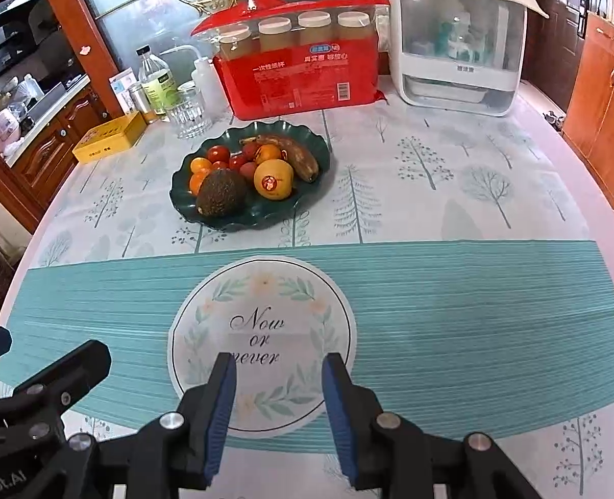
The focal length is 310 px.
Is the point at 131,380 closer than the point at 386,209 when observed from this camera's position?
Yes

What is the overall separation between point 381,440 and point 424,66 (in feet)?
1.894

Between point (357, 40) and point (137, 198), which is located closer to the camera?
point (357, 40)

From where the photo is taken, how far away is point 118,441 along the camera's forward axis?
0.204 feet

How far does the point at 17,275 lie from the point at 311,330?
0.613m

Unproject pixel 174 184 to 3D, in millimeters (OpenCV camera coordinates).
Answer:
(-203, -105, 447)

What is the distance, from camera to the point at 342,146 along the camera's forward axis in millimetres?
487

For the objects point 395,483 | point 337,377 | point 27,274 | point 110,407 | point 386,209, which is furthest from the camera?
point 27,274

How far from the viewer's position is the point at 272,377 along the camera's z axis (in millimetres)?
284

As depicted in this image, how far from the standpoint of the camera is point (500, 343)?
27.3cm

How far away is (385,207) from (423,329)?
0.170 metres

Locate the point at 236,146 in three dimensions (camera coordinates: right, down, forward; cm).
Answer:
(-11.8, -17.9, 50.7)

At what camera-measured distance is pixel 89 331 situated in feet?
1.102

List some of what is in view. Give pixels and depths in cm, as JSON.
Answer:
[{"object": "dark green wavy plate", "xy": [226, 220], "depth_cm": 39.6}, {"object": "dark avocado", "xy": [221, 193], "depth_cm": 37.5}, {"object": "stickered yellow-orange fruit", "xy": [273, 178], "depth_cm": 38.5}, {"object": "brown banana", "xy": [293, 154], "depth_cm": 42.6}]

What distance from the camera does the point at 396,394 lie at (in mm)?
261

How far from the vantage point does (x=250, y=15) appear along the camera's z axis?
40.9cm

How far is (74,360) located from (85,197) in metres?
0.592

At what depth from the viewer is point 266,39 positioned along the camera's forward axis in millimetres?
433
